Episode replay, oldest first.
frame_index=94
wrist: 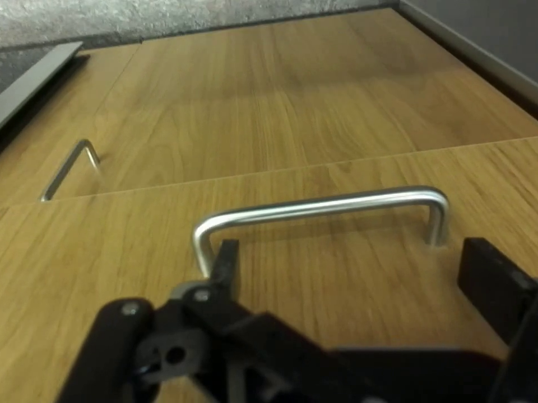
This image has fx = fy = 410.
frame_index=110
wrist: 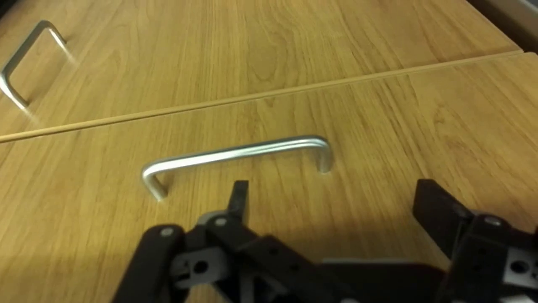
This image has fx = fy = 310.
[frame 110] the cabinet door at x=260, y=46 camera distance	28.7cm
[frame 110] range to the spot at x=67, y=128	24.6cm
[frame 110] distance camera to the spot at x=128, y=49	31.3cm
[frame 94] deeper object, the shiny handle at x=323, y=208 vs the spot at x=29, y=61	the spot at x=29, y=61
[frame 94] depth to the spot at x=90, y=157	39.4cm
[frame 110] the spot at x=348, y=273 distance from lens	9.0cm
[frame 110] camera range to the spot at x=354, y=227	16.5cm
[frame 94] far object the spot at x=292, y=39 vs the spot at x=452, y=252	the spot at x=292, y=39
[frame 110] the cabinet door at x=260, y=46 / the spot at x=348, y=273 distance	24.1cm
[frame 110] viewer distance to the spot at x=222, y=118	23.1cm
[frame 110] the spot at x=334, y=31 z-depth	28.8cm
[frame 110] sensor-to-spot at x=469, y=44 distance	25.0cm
